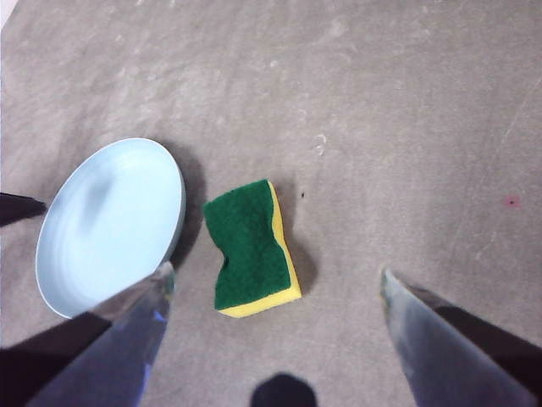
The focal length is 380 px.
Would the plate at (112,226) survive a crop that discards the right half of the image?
Yes
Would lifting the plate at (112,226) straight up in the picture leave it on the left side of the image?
Yes
